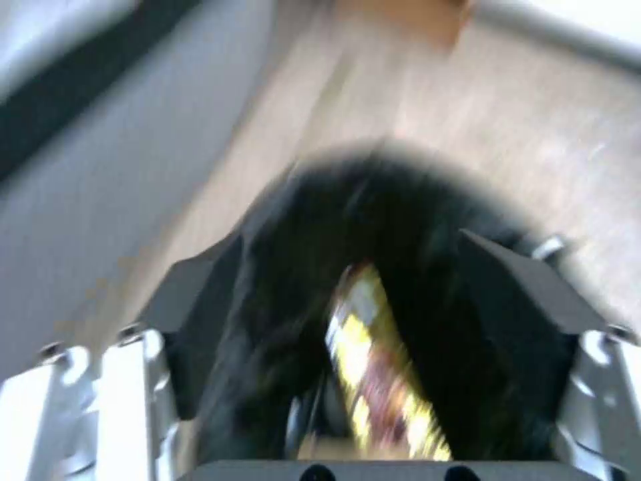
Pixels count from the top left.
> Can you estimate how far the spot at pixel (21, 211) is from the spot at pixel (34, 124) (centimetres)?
Roughly 6.6 cm.
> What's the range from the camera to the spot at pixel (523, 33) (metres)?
Roughly 0.999 m.
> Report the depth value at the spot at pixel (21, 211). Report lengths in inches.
Roughly 11.9 in.
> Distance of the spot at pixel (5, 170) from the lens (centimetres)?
Roughly 27.6 cm.
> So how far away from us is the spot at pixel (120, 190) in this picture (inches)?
Roughly 15.8 in.
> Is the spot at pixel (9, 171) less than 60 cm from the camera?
Yep.
